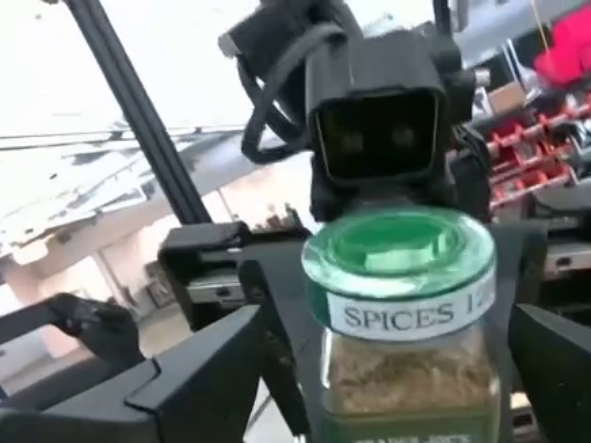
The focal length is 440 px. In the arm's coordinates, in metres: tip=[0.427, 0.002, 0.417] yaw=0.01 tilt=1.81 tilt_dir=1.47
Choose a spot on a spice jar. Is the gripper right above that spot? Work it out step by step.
Spice jar: at (397, 263)
Where the gripper would land: (386, 321)
Gap right in the image ≈ 0.007 m
Gap up in the image ≈ -0.010 m (measured in the arm's xy plane; from this camera angle, the point appears above the landing spot)
Image right, in the arm's axes = (cos(yaw), sin(yaw)) = (cos(0.01), sin(0.01)) = (1.000, 0.010)
Image up, in the arm's axes = (-sin(yaw), cos(yaw)) = (-0.010, 1.000)
Move = gap right × image right + gap up × image up = 0.007 × (1.000, 0.010) + (-0.010) × (-0.010, 1.000) = (0.007, -0.010) m
Target = tip + move = (0.427, 0.002) + (0.007, -0.010) = (0.434, -0.008) m
Distance to move = √(0.007² + (-0.010)²) = 0.012 m
Lined up (within 0.02 m)? 0.012 < 0.02, so yes
